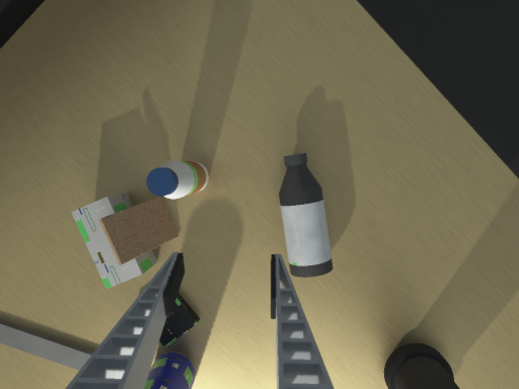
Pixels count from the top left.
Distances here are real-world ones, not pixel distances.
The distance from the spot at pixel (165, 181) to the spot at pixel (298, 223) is 17.2 cm.
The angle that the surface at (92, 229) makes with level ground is 0 deg.
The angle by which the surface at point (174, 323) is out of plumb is 90 deg.
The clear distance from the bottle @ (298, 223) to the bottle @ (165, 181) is 10.1 cm.
